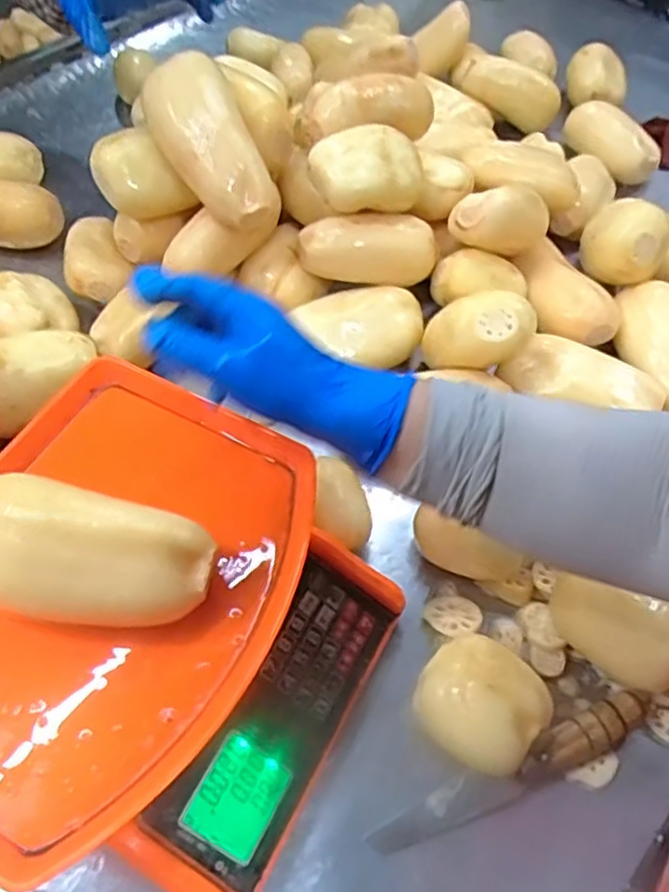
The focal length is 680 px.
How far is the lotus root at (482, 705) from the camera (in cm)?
45.8
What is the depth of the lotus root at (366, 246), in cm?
63.3
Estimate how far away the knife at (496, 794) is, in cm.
45.6
